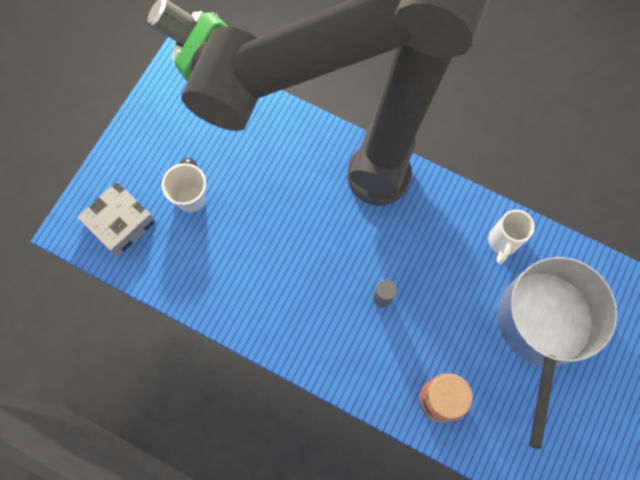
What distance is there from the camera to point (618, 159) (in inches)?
93.82

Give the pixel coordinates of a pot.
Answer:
(555, 321)

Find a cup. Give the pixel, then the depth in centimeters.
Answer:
(185, 187), 149.7 centimeters

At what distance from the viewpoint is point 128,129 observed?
153.8cm

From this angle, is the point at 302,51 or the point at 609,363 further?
the point at 609,363

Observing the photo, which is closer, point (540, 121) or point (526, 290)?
point (526, 290)

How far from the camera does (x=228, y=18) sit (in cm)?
252.7

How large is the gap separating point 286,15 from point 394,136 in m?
1.483

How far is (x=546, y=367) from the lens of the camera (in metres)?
1.283

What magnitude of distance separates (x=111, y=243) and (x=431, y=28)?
0.824 metres

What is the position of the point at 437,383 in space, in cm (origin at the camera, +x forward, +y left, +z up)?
(128.4, -21.7, -26.5)

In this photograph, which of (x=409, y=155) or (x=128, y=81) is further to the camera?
(x=128, y=81)

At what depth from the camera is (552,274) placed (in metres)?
1.445

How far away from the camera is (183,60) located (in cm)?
114.4

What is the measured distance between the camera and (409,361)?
4.592 ft

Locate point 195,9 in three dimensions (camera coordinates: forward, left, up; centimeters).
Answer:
(253.6, 45.4, 84.0)

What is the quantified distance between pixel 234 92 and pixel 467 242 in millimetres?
684

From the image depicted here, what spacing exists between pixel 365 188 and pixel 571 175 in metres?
1.197

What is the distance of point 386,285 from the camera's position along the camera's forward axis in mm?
1361
